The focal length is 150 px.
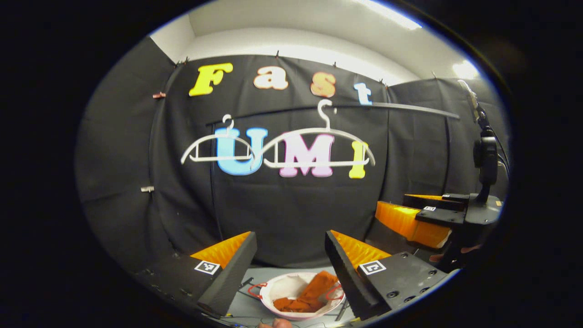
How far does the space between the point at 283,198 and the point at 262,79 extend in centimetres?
93.8

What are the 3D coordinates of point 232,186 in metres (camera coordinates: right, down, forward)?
(-0.359, 0.133, 0.832)

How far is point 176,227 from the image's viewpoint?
2.362 ft

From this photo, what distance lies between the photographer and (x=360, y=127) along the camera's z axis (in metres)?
1.010

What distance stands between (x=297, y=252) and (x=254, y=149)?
0.966 metres

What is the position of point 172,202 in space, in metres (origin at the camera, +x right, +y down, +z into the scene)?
(-0.794, 0.275, 0.708)

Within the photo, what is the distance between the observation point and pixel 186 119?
28.40 inches

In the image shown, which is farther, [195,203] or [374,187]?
[374,187]

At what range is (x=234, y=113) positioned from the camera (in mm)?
818

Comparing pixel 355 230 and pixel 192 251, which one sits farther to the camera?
pixel 355 230

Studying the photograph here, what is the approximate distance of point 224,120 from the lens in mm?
507

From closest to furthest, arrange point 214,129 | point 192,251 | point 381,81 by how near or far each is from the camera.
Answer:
1. point 214,129
2. point 192,251
3. point 381,81

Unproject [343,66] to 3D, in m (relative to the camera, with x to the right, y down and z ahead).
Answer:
(0.486, -1.054, 0.978)

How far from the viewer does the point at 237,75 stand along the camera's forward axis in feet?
2.562

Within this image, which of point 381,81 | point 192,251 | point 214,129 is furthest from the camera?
point 381,81

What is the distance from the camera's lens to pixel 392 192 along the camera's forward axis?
1041 mm

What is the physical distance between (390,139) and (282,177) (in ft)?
3.360

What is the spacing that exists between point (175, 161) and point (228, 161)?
0.384 meters

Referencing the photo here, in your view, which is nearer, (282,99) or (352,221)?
(282,99)

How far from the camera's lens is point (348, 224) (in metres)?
1.064

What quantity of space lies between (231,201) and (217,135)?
0.463 m

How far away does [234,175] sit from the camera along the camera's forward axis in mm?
833

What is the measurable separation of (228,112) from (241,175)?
465mm
